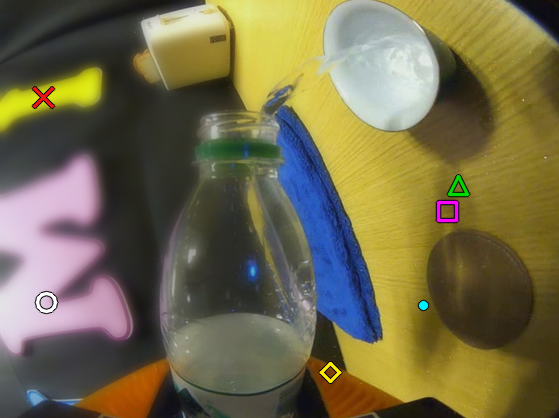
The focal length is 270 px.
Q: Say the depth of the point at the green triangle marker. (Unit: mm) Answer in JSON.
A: {"answer_mm": 149}
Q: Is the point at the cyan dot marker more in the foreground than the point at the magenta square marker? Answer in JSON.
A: {"answer": false}
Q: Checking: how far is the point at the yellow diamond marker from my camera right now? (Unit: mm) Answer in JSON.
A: {"answer_mm": 103}
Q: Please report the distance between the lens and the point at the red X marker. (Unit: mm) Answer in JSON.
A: {"answer_mm": 397}
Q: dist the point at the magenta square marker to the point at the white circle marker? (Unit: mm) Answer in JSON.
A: {"answer_mm": 539}
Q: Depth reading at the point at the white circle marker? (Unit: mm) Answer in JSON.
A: {"answer_mm": 292}
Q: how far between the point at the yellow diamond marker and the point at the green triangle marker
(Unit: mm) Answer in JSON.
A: {"answer_mm": 148}
